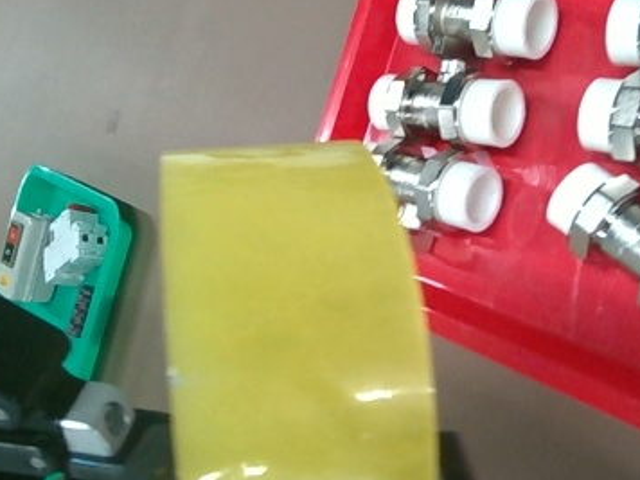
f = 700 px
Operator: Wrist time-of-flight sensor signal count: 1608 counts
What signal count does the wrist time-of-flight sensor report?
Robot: 1608 counts
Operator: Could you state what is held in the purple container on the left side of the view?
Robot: The container on the left is green rather than purple, and it holds small electrical-looking components.
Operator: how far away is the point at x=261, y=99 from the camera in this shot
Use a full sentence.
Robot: From the lens, the point at x=261, y=99 is about 62.5 centimeters away.
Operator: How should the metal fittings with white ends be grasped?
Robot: Each should be gripped securely around its metal body, with care taken not to strike the neighbouring fittings.
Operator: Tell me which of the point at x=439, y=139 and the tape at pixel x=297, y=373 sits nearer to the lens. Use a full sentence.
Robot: In the depth comparison of the point at x=439, y=139 and the tape at pixel x=297, y=373, the closer one is the tape at pixel x=297, y=373.
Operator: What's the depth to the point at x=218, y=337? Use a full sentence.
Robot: The point at x=218, y=337 is at a depth of 11.6 centimeters.
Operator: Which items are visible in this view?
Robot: The view contains a yellow roll that resembles tape, metal fittings with white ends in a red tray, and a green container holding small electrical-looking components.
